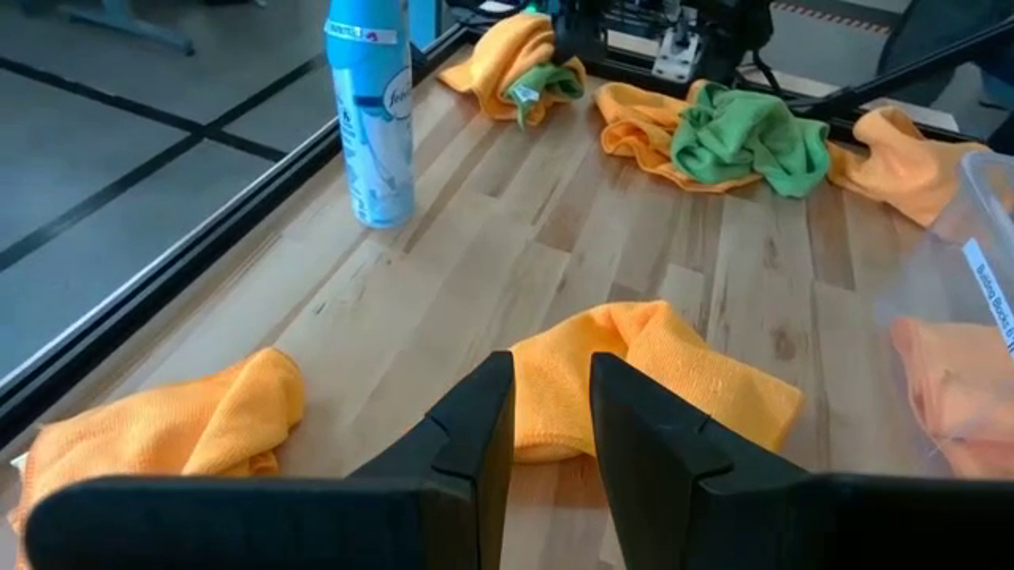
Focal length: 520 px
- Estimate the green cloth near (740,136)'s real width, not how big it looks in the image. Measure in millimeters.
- 84mm
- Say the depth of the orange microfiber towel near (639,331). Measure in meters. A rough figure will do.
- 0.37m
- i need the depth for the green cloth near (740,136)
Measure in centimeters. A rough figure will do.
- 54cm
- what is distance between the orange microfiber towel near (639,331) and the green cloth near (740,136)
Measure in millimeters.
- 296mm
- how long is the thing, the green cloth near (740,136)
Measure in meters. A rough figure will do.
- 0.17m
